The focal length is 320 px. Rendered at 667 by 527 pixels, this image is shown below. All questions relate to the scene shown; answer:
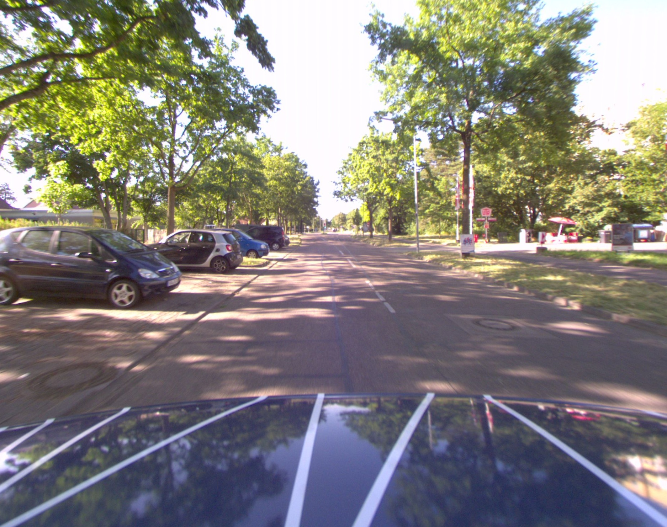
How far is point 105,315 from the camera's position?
6298mm

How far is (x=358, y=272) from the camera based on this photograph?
11.6 metres

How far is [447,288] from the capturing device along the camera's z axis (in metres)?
9.11

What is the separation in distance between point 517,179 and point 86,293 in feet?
106

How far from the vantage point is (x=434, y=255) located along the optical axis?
17757 mm

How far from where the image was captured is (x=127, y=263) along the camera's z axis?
6497mm

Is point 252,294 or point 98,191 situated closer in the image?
point 252,294

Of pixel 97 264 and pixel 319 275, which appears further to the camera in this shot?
pixel 319 275

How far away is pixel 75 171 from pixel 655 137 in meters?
47.3

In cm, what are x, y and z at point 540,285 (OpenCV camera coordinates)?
(570, 55, 927)

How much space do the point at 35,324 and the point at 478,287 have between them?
10179 mm

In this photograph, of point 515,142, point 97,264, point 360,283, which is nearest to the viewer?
point 97,264

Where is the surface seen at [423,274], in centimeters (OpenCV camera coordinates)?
(320, 34, 1186)

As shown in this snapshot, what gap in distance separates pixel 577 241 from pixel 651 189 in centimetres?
672

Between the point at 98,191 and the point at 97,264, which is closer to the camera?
the point at 97,264

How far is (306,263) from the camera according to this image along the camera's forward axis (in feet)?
50.6

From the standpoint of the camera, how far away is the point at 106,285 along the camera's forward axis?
6.15 meters

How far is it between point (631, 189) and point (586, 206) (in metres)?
3.36

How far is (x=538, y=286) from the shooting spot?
9.13 metres

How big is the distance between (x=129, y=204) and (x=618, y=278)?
33343 mm

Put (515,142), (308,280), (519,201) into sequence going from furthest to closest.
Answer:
1. (519,201)
2. (515,142)
3. (308,280)

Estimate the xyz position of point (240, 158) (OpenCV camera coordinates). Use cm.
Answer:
(-901, -1015, 2994)

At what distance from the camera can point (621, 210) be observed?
91.8 feet
